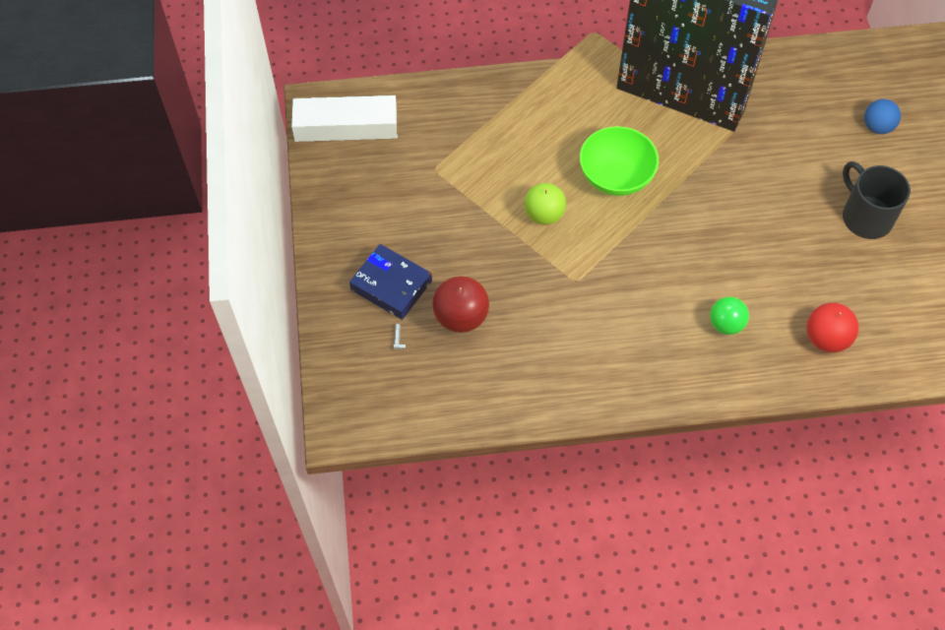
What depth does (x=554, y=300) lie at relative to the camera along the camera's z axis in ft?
6.176

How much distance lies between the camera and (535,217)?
6.272 feet

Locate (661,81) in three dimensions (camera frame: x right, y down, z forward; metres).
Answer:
(0.307, -0.378, 2.004)

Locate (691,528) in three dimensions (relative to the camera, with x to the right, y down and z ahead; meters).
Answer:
(0.476, 0.463, 2.691)

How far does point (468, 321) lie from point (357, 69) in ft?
5.437

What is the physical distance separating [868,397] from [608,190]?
49.6cm

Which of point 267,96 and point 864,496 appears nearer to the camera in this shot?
point 267,96

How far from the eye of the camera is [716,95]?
1.975 meters

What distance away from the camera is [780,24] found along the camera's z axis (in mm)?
3359

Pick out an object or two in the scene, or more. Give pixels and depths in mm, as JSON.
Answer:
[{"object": "bowl", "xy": [618, 160], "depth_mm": 1998}, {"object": "ball", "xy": [729, 315], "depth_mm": 1808}]

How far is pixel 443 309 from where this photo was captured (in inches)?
71.02

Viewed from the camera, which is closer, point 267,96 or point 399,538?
point 267,96

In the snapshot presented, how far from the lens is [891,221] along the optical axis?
6.217ft

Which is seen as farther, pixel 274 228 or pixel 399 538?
pixel 399 538

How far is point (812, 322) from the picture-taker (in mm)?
1806

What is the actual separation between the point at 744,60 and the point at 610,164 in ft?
0.869

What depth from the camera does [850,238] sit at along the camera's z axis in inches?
76.05

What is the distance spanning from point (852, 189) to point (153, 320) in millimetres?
1709
